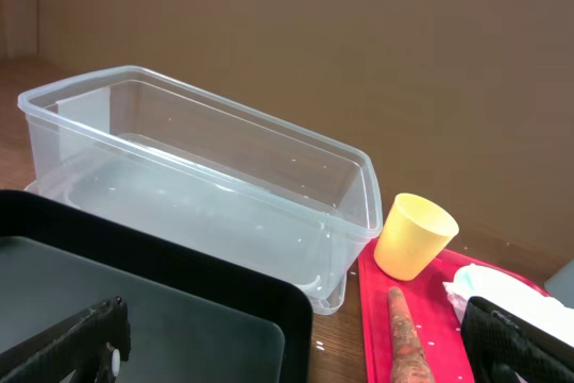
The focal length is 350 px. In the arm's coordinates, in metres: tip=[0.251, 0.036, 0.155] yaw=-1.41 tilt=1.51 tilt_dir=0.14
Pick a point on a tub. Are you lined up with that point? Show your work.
Tub: pixel (192, 181)
Spot straight below the gripper: below the picture
Offset right in the picture ≈ -0.062 m
Offset up in the picture ≈ 0.185 m
Picture right, in the arm's axes = (cos(yaw), sin(yaw)) = (cos(-1.41), sin(-1.41)) = (0.160, -0.987)
Picture up, in the arm's axes = (-sin(yaw), cos(yaw)) = (0.987, 0.160)
Move = offset right × picture right + offset up × picture up = -0.062 × (0.160, -0.987) + 0.185 × (0.987, 0.160) = (0.173, 0.091) m
New position = tip + move = (0.251, 0.036) + (0.173, 0.091) = (0.424, 0.127) m
Distance to move = √(0.173² + 0.091²) = 0.195 m
Lined up (within 0.02 m)? 0.195 ≥ 0.02, so no
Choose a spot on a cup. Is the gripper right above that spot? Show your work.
Cup: pixel (415, 234)
Spot straight below the gripper: below the picture
Offset right in the picture ≈ 0.167 m
Offset up in the picture ≈ 0.231 m
Picture right, in the arm's axes = (cos(yaw), sin(yaw)) = (cos(-1.41), sin(-1.41)) = (0.160, -0.987)
Picture up, in the arm's axes = (-sin(yaw), cos(yaw)) = (0.987, 0.160)
Move = offset right × picture right + offset up × picture up = 0.167 × (0.160, -0.987) + 0.231 × (0.987, 0.160) = (0.255, -0.128) m
New position = tip + move = (0.251, 0.036) + (0.255, -0.128) = (0.506, -0.092) m
Distance to move = √(0.255² + (-0.128)²) = 0.285 m
Lined up (within 0.02 m)? 0.285 ≥ 0.02, so no
